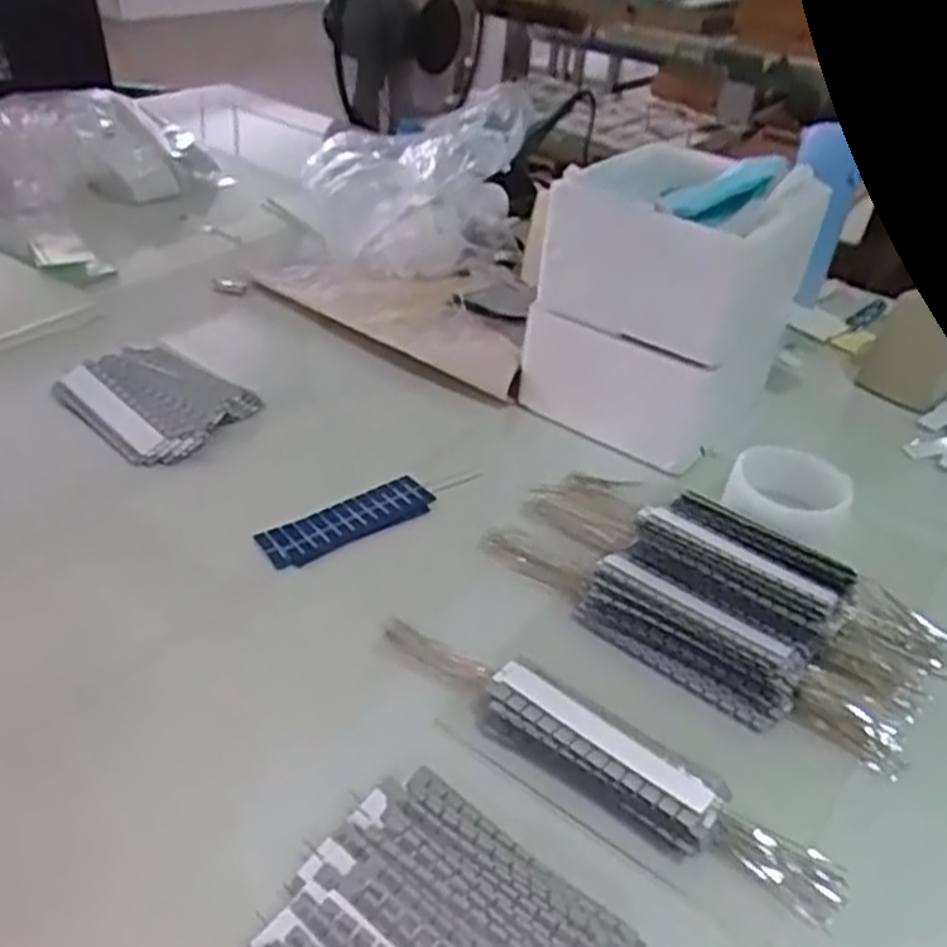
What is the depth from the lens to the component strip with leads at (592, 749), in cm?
47.9
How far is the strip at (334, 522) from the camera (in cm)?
63.2
